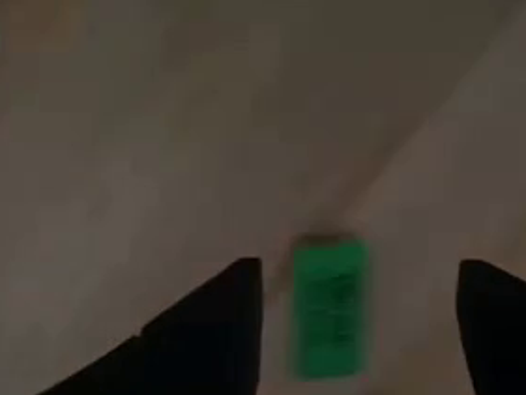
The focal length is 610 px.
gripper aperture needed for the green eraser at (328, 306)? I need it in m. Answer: ~0.024 metres.
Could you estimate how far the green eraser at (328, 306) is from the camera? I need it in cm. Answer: ~19.4 centimetres.
